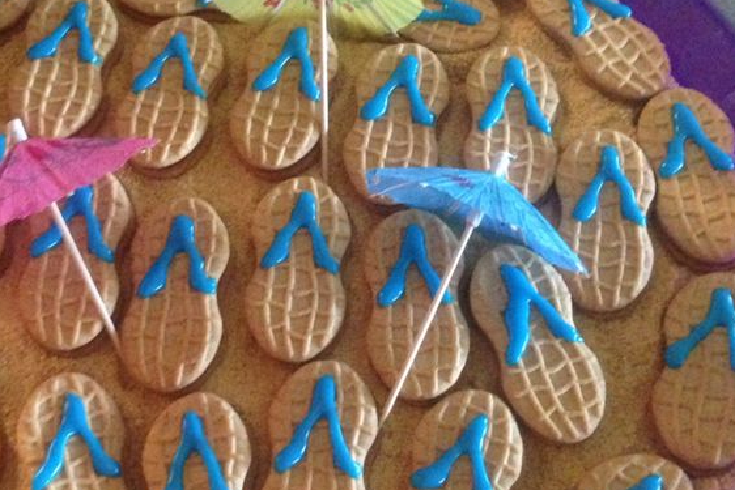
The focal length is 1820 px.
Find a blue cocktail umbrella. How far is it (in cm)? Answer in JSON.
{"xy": [478, 216], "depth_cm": 48.8}
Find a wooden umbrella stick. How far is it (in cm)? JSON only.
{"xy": [428, 319], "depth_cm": 51.7}
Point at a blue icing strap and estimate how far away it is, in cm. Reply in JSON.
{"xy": [179, 468], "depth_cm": 51.2}
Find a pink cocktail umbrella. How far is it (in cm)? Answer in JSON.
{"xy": [43, 191], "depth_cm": 47.6}
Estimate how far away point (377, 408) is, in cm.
53.1
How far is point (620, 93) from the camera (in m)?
0.579
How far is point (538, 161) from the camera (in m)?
0.562
